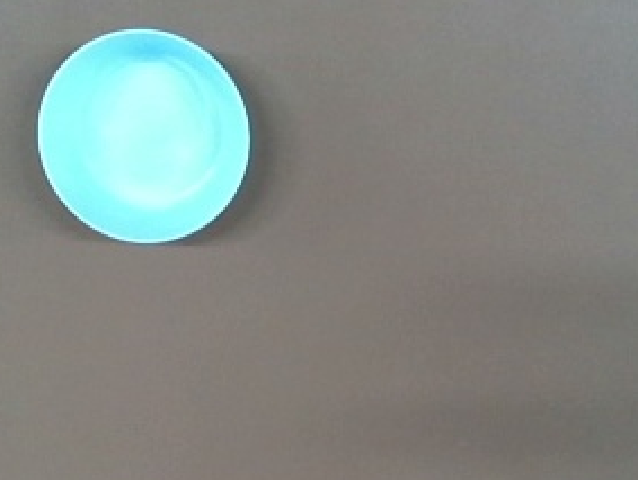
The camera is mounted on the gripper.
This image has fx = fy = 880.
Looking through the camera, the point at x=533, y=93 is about 55.4 cm away.
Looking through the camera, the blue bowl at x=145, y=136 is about 53.9 cm away.
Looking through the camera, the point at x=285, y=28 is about 53.5 cm away.
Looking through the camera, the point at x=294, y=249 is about 56.1 cm away.
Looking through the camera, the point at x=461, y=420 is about 59.2 cm away.
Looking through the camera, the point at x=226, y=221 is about 55.4 cm away.
